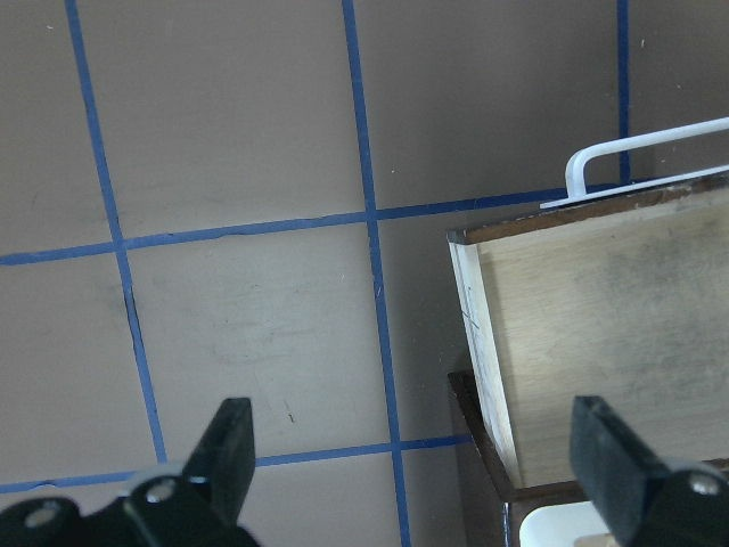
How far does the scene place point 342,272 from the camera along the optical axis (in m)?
0.51

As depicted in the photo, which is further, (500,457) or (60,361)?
(60,361)

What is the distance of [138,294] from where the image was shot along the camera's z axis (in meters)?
0.51

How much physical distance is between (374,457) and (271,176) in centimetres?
29.8

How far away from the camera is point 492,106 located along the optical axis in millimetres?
483

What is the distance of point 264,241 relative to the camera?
501 mm

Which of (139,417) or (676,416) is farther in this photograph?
(139,417)

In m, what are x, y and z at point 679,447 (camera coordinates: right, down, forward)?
(0.233, 0.134, 0.405)

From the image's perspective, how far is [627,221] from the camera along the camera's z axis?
1.278 ft

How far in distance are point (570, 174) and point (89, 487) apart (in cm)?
54.3

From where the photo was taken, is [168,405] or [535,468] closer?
[535,468]

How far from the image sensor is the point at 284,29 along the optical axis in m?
0.47

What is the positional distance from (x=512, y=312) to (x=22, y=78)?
0.47 m

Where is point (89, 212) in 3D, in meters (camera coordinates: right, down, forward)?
(-0.264, -0.055, 0.493)

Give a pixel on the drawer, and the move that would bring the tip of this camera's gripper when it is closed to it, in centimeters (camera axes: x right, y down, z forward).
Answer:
(603, 320), offset (15.9, -0.3, 23.6)

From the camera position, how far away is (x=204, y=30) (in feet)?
1.53

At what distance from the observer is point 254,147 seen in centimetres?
48.5

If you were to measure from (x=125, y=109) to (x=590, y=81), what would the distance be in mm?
419
